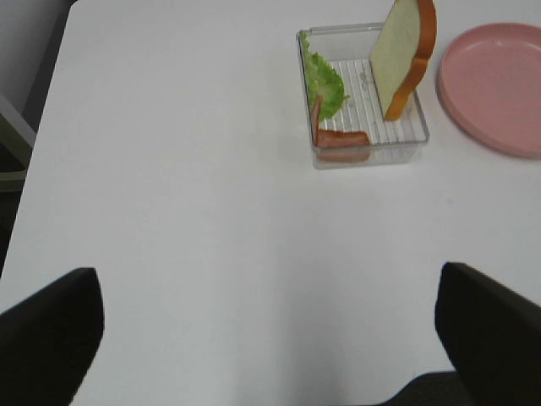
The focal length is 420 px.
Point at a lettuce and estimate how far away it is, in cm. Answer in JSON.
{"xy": [324, 82], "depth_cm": 56.1}
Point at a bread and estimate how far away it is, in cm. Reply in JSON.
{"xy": [402, 50], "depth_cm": 48.0}
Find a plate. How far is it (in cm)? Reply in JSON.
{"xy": [491, 65], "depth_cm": 57.4}
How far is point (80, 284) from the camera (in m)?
0.107
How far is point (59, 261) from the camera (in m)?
0.455
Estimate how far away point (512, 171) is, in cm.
50.2
